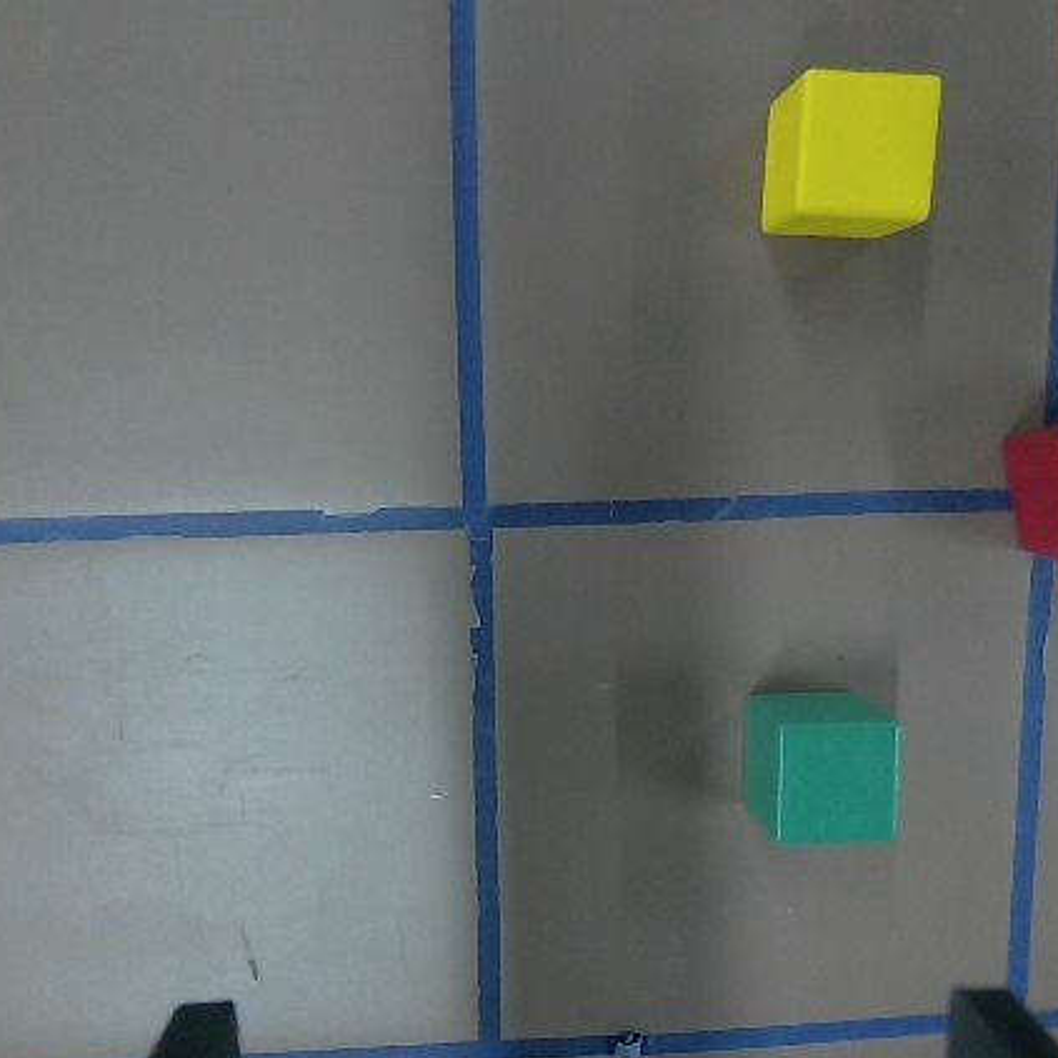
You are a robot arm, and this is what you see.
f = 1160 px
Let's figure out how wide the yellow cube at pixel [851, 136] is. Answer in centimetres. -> 6.1 centimetres
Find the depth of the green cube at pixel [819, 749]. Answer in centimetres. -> 45.8 centimetres
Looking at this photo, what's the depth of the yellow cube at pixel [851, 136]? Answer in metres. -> 0.416 metres
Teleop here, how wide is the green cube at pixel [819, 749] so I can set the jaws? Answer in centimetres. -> 6.1 centimetres
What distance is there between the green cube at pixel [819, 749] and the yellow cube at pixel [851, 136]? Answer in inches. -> 9.1 inches
